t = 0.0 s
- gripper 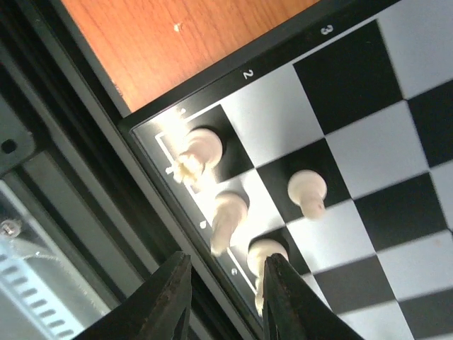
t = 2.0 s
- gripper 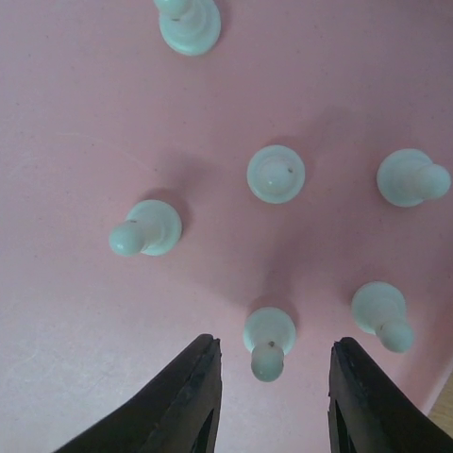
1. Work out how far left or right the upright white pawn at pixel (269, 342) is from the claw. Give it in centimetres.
That's 0.3 centimetres left.
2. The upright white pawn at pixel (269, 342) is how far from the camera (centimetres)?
Depth: 10.4 centimetres.
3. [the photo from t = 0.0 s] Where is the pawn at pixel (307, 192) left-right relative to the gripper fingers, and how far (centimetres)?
It's 3.0 centimetres right.
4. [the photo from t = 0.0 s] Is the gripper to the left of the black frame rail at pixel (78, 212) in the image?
no
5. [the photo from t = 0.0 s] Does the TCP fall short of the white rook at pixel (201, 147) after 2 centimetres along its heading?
yes
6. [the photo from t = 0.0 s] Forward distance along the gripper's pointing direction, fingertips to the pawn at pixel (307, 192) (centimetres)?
2.4 centimetres in the pointing direction.
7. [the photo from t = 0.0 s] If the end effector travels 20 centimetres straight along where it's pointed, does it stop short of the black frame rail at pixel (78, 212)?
no
